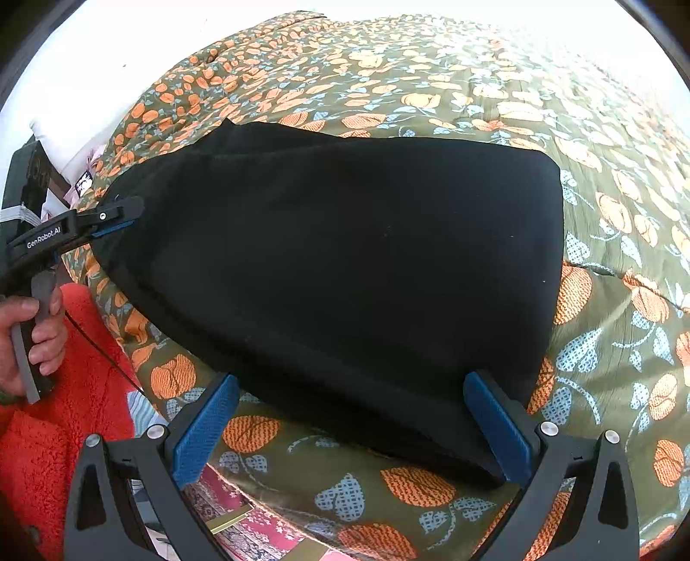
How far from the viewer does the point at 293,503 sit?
0.284 feet

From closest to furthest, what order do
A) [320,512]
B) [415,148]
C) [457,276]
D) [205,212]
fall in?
[320,512]
[457,276]
[415,148]
[205,212]

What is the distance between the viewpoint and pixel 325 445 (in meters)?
0.099

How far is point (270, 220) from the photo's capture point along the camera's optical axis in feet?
0.481

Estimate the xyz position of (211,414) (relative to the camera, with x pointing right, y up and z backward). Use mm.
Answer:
(-52, -44, -83)

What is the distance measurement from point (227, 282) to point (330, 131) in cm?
18.2

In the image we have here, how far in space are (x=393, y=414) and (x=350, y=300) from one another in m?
0.052

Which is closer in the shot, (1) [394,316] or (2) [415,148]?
(1) [394,316]

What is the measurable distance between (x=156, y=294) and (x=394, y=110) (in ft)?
0.918

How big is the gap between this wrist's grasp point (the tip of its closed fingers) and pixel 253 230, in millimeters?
97

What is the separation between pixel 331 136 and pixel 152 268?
0.175m

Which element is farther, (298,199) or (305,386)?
(298,199)

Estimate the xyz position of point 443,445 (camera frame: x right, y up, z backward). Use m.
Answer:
(0.037, -0.057, -0.086)

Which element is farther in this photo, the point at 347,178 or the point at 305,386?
the point at 347,178

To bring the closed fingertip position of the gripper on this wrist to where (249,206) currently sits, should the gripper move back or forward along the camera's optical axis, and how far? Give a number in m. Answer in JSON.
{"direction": "forward", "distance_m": 0.028}

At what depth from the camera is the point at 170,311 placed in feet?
0.485

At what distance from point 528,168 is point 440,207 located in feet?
0.217

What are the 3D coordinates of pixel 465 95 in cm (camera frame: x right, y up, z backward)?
(14.2, 24.5, -22.8)

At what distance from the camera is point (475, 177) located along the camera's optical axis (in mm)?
123

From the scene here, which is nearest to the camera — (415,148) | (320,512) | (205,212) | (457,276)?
(320,512)

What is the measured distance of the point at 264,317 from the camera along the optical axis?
0.123 m

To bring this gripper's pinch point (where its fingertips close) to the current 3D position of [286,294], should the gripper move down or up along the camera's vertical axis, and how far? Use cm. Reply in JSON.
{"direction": "up", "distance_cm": 3.8}

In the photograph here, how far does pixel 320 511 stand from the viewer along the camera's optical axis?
0.083m

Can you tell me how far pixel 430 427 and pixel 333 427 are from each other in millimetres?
40

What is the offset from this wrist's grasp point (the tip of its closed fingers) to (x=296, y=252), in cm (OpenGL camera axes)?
(-2.8, 5.9, -0.3)

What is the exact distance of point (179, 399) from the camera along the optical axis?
12.8 cm

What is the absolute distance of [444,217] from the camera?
0.397 ft
